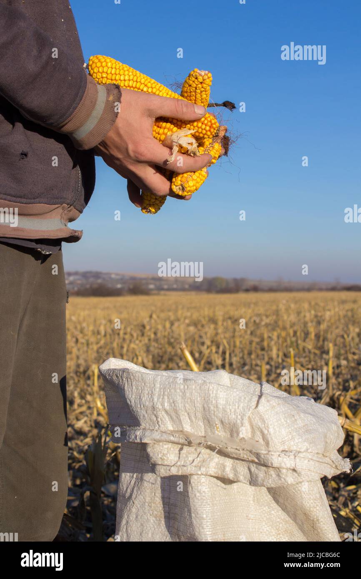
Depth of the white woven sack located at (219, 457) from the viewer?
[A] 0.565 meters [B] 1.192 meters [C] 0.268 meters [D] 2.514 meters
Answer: B
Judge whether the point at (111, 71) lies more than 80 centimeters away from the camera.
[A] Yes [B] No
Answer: A
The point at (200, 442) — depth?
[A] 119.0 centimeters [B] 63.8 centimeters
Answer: A
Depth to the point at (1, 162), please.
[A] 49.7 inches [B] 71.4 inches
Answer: A
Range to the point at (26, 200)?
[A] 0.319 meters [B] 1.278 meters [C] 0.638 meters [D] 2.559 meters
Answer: B
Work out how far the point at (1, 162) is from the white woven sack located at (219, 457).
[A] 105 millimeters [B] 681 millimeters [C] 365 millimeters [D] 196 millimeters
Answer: B
